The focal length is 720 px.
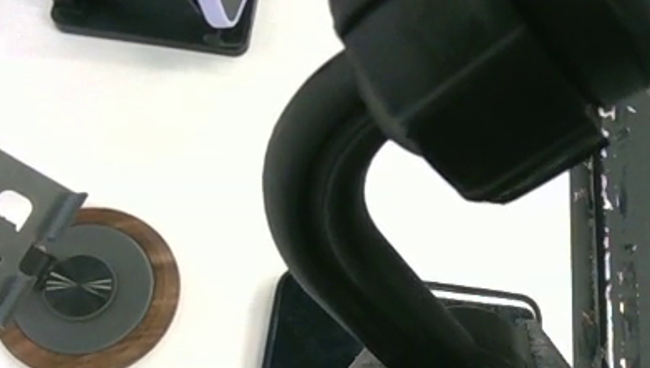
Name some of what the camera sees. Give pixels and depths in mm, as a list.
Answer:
- black gooseneck phone stand (324, 203): 91 mm

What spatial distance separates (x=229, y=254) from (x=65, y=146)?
113mm

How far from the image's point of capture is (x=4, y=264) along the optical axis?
1.136 ft

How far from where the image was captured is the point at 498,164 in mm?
75

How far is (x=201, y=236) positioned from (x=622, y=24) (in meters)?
0.375

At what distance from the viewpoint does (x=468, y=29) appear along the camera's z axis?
7.0 cm

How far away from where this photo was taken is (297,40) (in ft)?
1.555

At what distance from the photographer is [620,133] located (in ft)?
1.464

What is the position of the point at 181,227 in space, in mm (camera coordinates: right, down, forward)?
(-78, 26, 428)

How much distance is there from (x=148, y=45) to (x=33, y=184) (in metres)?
0.148

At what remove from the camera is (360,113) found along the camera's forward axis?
0.085 meters

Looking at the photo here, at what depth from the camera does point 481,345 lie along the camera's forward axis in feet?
0.351

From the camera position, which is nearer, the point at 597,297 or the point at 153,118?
the point at 597,297

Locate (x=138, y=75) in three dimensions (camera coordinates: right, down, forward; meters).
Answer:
(-0.107, -0.063, 0.466)

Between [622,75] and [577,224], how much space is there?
14.86 inches

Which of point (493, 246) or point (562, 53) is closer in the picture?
point (562, 53)

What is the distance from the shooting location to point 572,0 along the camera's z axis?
0.222 ft

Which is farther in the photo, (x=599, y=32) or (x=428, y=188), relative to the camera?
(x=428, y=188)
